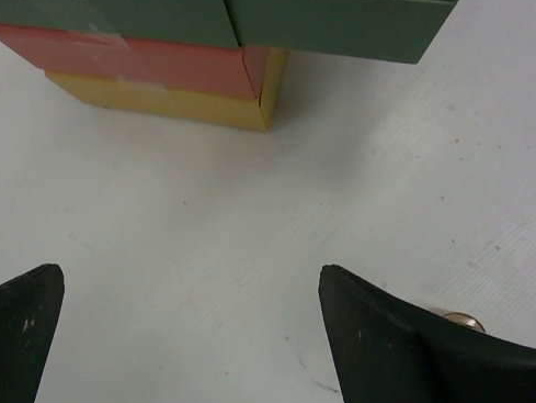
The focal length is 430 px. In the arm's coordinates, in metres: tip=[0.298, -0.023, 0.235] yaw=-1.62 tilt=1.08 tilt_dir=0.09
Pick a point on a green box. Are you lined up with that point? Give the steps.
Green box: at (206, 2)
Where the gripper would land if it went straight down: (271, 294)
Error right in the image ~ -0.003 m
Error up in the image ~ 0.137 m
Image right, in the arm's axes = (cos(yaw), sin(yaw)) = (cos(-1.62), sin(-1.62)) = (-0.049, -0.999)
Image up, in the arm's axes = (-sin(yaw), cos(yaw)) = (0.999, -0.049)
Move = error right * image right + error up * image up = -0.003 * (-0.049, -0.999) + 0.137 * (0.999, -0.049) = (0.137, -0.004) m
Goal = tip + move = (0.298, -0.023) + (0.137, -0.004) = (0.435, -0.027) m
Distance to move = sqrt(0.137**2 + (-0.004)**2) = 0.137 m
Lined up (within 0.02 m)? 0.137 >= 0.02, so no
